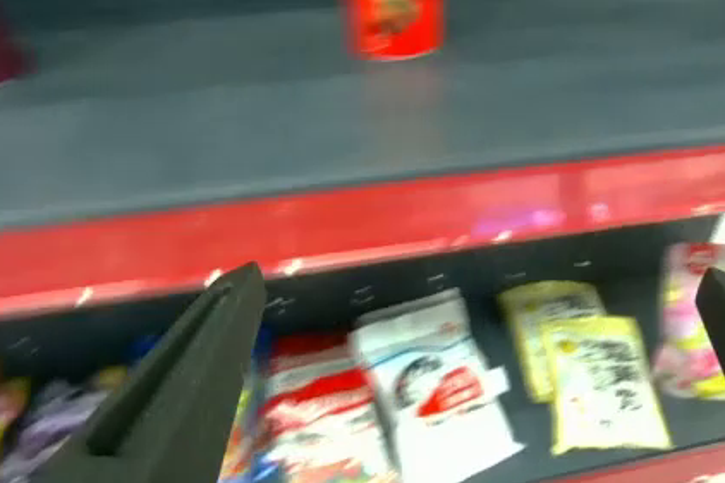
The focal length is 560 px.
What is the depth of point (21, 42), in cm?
45.9
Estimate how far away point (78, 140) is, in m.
0.340
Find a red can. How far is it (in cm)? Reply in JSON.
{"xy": [394, 19], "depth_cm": 39.8}
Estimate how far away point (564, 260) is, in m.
0.800
